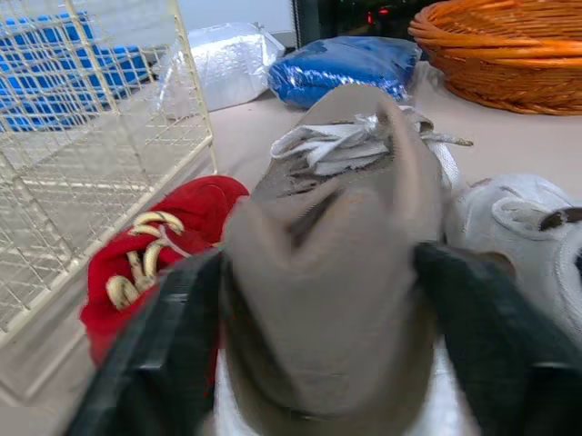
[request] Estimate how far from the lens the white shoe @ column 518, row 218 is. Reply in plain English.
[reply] The picture puts the white shoe @ column 518, row 218 at a depth of 139 millimeters.
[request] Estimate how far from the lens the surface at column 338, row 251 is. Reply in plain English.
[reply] The picture puts the surface at column 338, row 251 at a depth of 82 millimeters.
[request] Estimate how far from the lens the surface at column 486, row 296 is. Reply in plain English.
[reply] The picture puts the surface at column 486, row 296 at a depth of 69 millimeters.
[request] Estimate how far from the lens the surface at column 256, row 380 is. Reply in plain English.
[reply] The picture puts the surface at column 256, row 380 at a depth of 89 millimeters.
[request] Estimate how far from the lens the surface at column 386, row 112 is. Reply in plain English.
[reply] The picture puts the surface at column 386, row 112 at a depth of 137 millimeters.
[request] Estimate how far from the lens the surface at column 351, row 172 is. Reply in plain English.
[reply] The picture puts the surface at column 351, row 172 at a depth of 151 millimeters.
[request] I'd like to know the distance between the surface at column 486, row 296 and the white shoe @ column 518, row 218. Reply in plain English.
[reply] Taking depth into account, the surface at column 486, row 296 and the white shoe @ column 518, row 218 are 89 millimeters apart.
